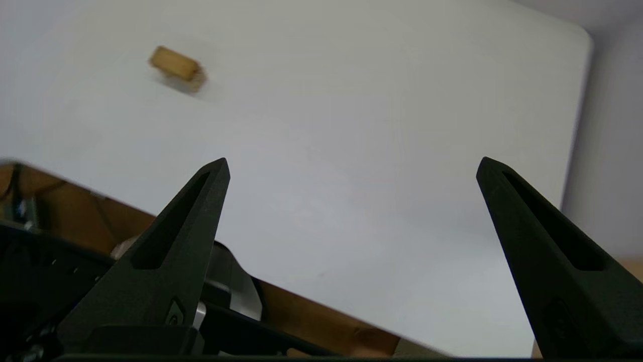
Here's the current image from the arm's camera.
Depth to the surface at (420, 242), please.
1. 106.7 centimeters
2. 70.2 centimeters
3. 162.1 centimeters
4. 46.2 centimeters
4. 46.2 centimeters
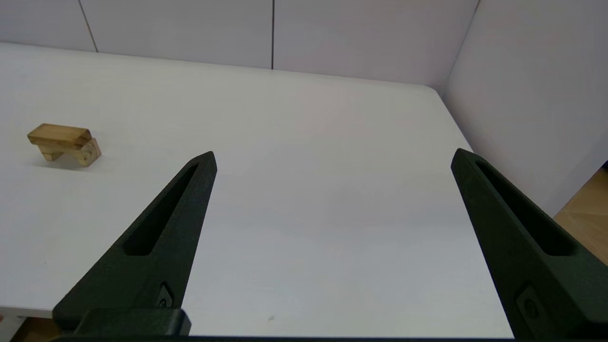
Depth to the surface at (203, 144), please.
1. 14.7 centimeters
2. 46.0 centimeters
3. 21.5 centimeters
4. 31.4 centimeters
2. 46.0 centimeters
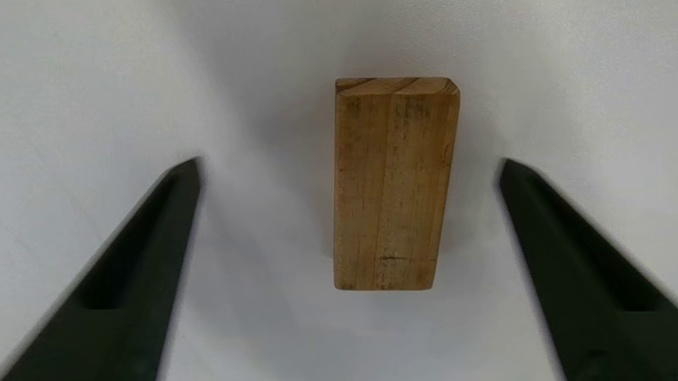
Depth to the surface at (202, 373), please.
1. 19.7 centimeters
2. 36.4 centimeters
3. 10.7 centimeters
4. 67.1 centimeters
1. 19.7 centimeters
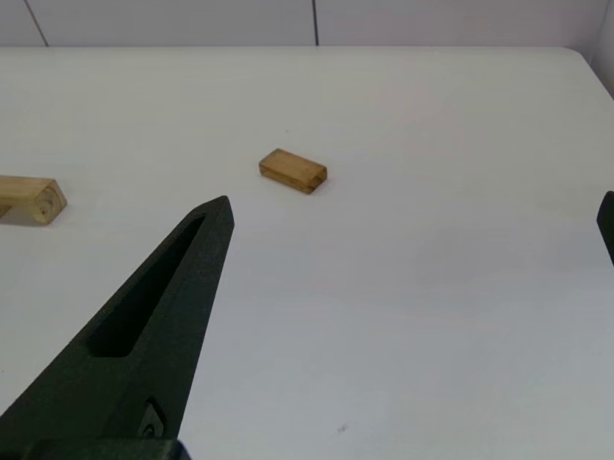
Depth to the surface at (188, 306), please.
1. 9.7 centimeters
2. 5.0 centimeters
1. 9.7 centimeters
